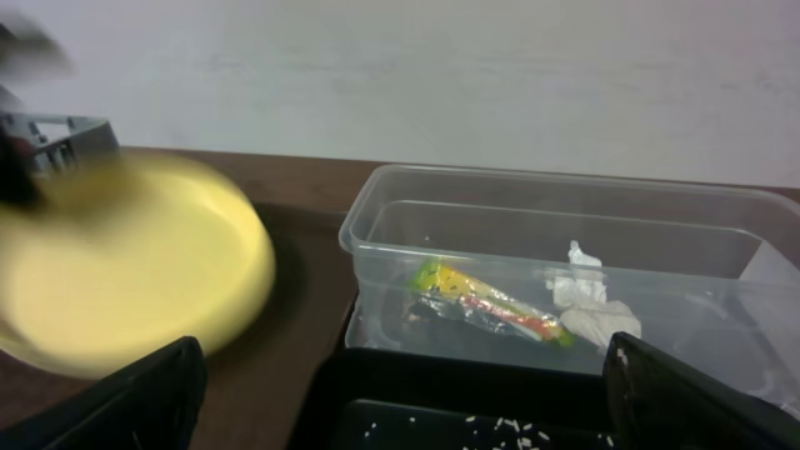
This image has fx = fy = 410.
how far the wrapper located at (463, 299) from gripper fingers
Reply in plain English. Straight-line range from the fingertips to the wrapper located at (463, 299): 19.5 centimetres.
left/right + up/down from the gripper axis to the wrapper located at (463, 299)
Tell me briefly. Shift 4.5 centimetres to the right and 9.4 centimetres down.
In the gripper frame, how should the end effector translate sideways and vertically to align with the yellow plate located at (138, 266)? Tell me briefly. Move 20.3 centimetres to the left and 9.0 centimetres down.
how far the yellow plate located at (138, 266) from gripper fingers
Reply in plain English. Straight-line range from the fingertips to the yellow plate located at (138, 266): 29.7 centimetres.
